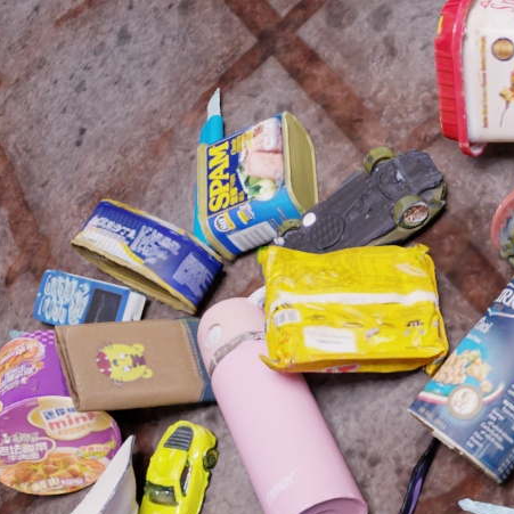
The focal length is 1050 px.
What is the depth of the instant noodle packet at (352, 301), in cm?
72.4
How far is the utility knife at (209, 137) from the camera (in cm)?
91.5
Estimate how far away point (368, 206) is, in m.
0.767
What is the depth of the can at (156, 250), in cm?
87.5
